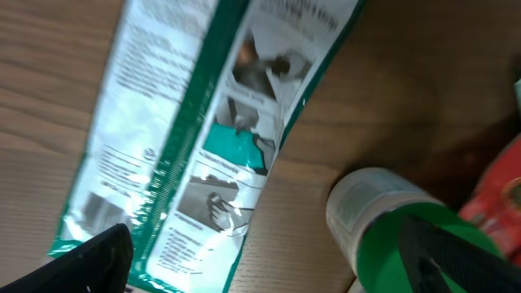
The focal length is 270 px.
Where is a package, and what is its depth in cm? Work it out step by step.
Pixel: (217, 63)
Edges: (101, 85), (274, 157)
Apparent span = √((274 − 101)² + (157 − 85)²) = 187 px
Actual span ≈ 12.2 cm
Depth = focal length × actual span / apparent span = 270 × 12.2 / 187 = 17.6 cm
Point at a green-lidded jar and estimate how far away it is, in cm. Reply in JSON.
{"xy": [375, 198], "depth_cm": 15.7}
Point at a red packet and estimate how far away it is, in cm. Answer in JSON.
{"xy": [491, 211], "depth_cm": 18.8}
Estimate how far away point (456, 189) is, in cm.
21.2
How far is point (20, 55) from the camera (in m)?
0.17
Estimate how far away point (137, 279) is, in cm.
19.4
